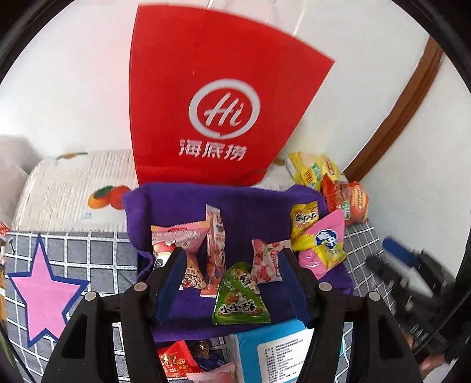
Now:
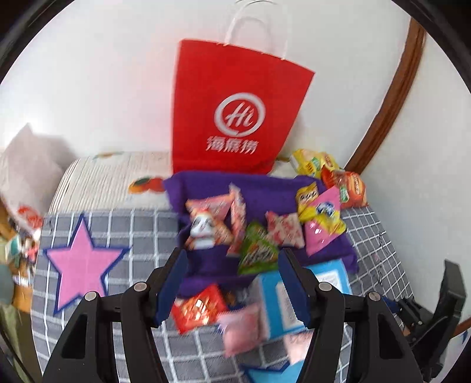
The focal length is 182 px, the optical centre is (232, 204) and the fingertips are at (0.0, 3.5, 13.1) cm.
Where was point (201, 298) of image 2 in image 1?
[168, 354]
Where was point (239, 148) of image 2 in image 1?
[221, 154]
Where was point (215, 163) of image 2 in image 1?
[189, 172]
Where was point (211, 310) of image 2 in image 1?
[180, 365]
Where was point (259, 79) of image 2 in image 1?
[255, 62]
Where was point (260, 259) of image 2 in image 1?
[240, 309]
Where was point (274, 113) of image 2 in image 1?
[273, 110]
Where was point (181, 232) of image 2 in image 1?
[142, 270]
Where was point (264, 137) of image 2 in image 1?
[257, 140]
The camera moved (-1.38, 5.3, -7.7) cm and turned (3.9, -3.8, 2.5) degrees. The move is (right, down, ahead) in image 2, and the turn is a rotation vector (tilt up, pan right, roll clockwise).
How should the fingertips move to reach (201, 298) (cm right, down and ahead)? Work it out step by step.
Same point in image 1: (168, 354)
Lens distortion: too large to triangulate
Estimated depth: about 20.4 cm
Right of the camera: about -3.9 cm
Down from the camera: about 11.8 cm
From the fingertips = (right, down, depth) - fingertips = (-3.9, 11.8, 20.4) - (0.0, 3.5, 13.1) = (-3.9, 8.3, 7.3) cm
Would the fingertips close on that exact spot? no
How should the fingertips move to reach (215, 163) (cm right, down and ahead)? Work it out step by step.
Same point in image 1: (189, 172)
Lens distortion: small
With the camera's turn undone = (189, 172) rotated by (-3.9, 3.8, -2.5) degrees = (201, 187)
Shift in y = 187 - 163 = 24 px
Pixels from centre = 187 - 204 = -17 px
Depth = (focal length * move down - pixels from centre * move ahead) / shift = (182 * 5.3 - (-17) * (-7.7)) / 24 = (964.6 - 130.9) / 24 = 833.7 / 24 = 34.7 cm
Right of the camera: about -3.4 cm
Down from the camera: about -8.1 cm
From the fingertips = (right, down, depth) - fingertips = (-3.4, -8.1, 34.7) - (0.0, 3.5, 13.1) = (-3.4, -11.6, 21.6) cm
Would the fingertips close on that exact spot? no
